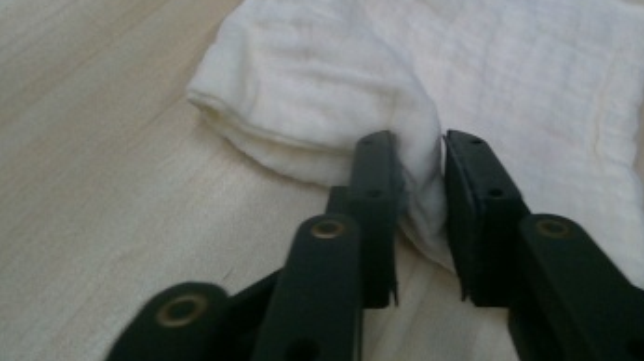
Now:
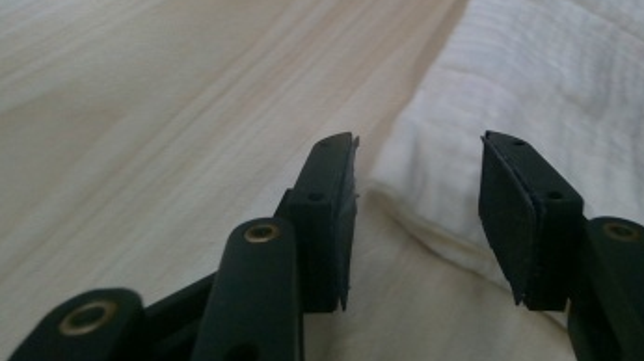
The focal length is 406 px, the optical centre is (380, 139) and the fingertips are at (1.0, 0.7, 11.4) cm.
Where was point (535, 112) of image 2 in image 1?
[375, 7]
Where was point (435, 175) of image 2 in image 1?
[268, 79]
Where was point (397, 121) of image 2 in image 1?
[222, 27]
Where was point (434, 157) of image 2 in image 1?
[265, 60]
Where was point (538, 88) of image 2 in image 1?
out of view
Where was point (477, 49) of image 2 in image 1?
out of view
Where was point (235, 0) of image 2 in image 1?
out of view
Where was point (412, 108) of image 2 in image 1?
[240, 12]
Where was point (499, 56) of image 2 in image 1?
out of view
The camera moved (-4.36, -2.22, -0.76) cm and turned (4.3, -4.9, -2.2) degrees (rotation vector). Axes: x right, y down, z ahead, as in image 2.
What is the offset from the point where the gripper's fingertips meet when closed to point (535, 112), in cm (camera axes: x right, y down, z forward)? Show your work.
Same point in image 1: (375, 7)
Lens distortion: small
Corrected for the turn = (375, 7) rotated by (-4.3, 4.9, 2.2) degrees = (414, 40)
Parallax in x = 414 - 535 = -121 px
Pixels from centre = 414 - 380 = 34 px
Depth = (focal length * move right - pixels from centre * move ahead) / parallax = (406 * (-4.36) - 34 * (-0.76)) / (-121) = (-1770.16 - (-25.84)) / (-121) = -1744.32 / (-121) = 14.4 cm
Right of the camera = (x - centre x) * depth / focal length = (535 - 380) * 14.4 / 406 = 5.5 cm
Down from the camera = (y - centre y) * depth / focal length = (112 - 139) * 14.4 / 406 = -1.0 cm
From the fingertips = (right, down, depth) - fingertips = (5.5, -1.0, 14.4) - (1.0, 0.7, 11.4) = (4.5, -1.7, 3.0) cm
Between the fingers? no
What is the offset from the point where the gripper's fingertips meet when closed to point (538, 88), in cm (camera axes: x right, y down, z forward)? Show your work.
Same point in image 1: out of view, so can't triangulate
Depth by eye ≈ 14.8 cm
Right of the camera = (x - centre x) * depth / focal length = (538 - 380) * 14.8 / 406 = 5.8 cm
Down from the camera = (y - centre y) * depth / focal length = (88 - 139) * 14.8 / 406 = -1.9 cm
From the fingertips = (right, down, depth) - fingertips = (5.8, -1.9, 14.8) - (1.0, 0.7, 11.4) = (4.8, -2.6, 3.4) cm
Between the fingers? no
